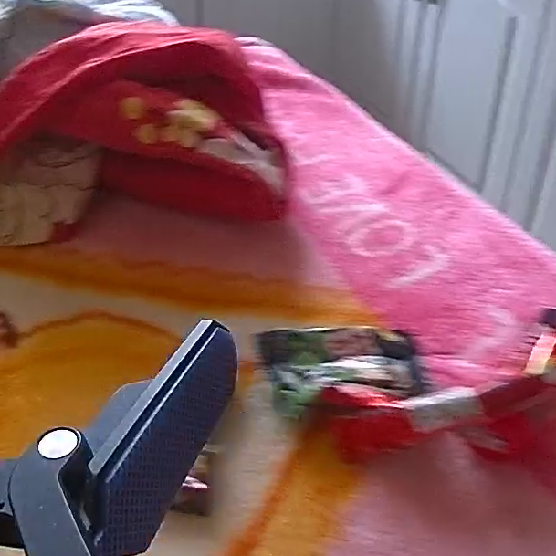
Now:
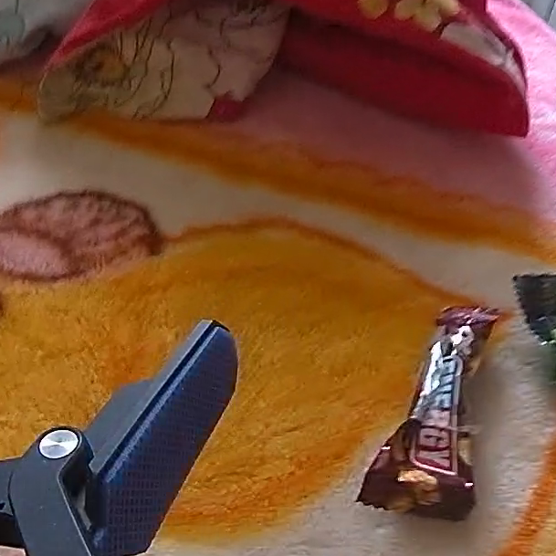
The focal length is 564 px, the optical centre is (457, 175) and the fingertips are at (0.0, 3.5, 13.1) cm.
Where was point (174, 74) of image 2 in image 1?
[22, 209]
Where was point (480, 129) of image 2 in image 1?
[253, 218]
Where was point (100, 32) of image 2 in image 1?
out of view
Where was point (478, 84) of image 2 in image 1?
[239, 183]
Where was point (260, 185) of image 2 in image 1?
[85, 288]
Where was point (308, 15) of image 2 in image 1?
[109, 149]
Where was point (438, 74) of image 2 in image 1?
[213, 179]
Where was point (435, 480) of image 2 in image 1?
[194, 486]
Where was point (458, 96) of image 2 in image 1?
[230, 195]
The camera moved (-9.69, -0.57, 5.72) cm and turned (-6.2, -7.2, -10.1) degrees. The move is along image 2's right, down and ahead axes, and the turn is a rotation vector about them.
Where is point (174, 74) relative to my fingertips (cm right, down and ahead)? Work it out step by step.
Match in image 1: (22, 209)
Lens distortion: too large to triangulate
Depth by eye ~ 25.3 cm
Right of the camera ~ -14.1 cm
Down from the camera ~ -5.1 cm
From the fingertips = (right, down, depth) - fingertips = (-14.1, -5.1, 25.3) - (0.0, 3.5, 13.1) = (-14.1, -8.6, 12.2) cm
Between the fingers? no
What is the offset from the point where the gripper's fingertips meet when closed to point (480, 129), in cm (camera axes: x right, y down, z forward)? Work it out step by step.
Match in image 1: (253, 218)
Lens distortion: too large to triangulate
Depth by eye ~ 28.8 cm
Right of the camera = (x - centre x) * depth / focal length = (480 - 457) * 28.8 / 564 = 1.2 cm
Down from the camera = (y - centre y) * depth / focal length = (129 - 175) * 28.8 / 564 = -2.3 cm
From the fingertips = (right, down, depth) - fingertips = (1.2, -2.3, 28.8) - (0.0, 3.5, 13.1) = (1.2, -5.8, 15.7) cm
Between the fingers? no
